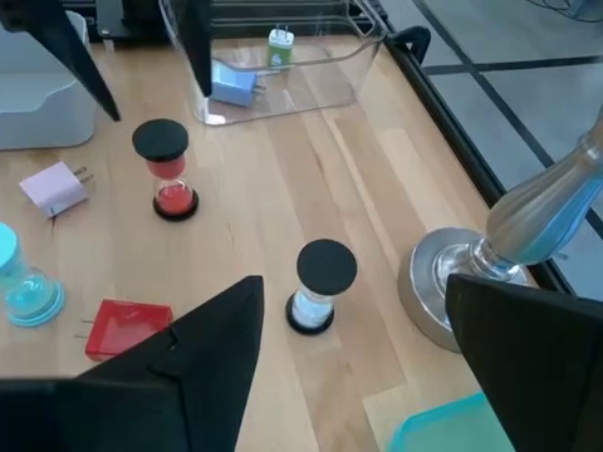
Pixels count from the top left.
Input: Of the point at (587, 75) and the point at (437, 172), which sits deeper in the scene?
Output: the point at (587, 75)
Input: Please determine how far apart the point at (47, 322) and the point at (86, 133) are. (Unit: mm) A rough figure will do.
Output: approximately 214 mm
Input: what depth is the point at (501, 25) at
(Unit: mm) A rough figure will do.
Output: approximately 2554 mm
